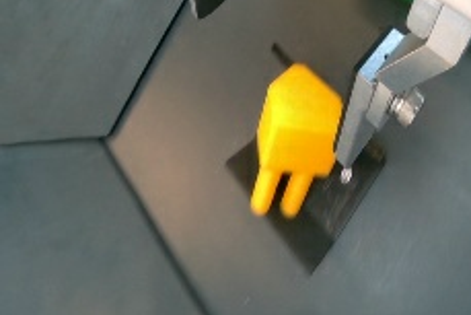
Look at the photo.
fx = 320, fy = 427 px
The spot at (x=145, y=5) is 31 mm above the table.
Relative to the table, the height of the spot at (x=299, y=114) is 100 mm.
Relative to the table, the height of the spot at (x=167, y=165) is 0 mm.
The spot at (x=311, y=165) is 75 mm above the table.
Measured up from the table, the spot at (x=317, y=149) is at 85 mm.
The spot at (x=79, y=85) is 45 mm above the table.
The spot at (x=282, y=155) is 95 mm above the table.
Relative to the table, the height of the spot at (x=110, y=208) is 26 mm.
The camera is 338 mm above the table.
